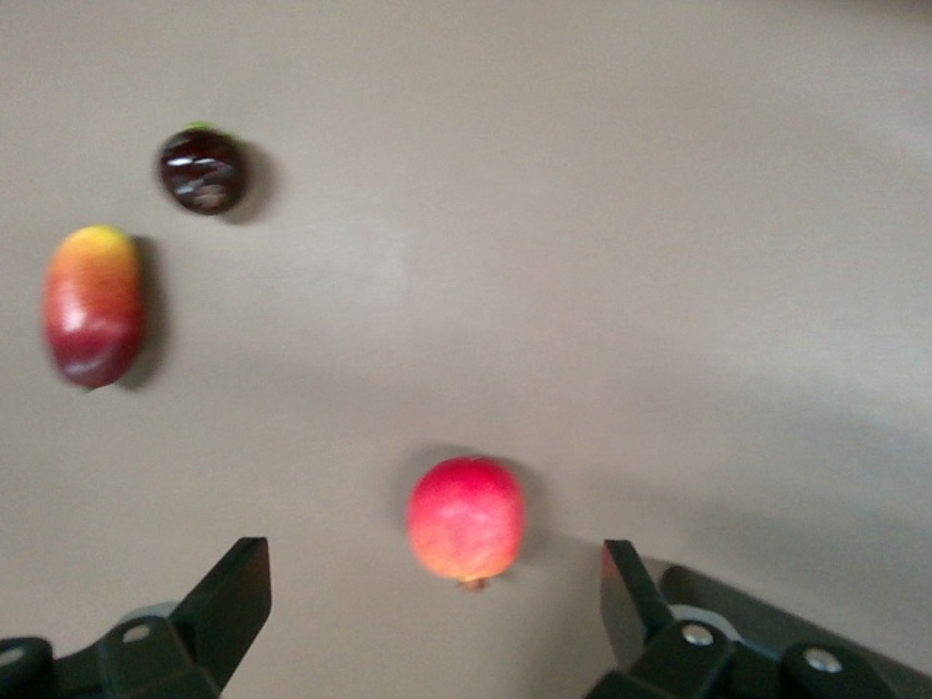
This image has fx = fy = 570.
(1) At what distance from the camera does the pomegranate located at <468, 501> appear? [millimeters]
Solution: That's 341 millimeters.
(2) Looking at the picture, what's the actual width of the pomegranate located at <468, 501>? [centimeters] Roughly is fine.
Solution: About 7 centimeters across.
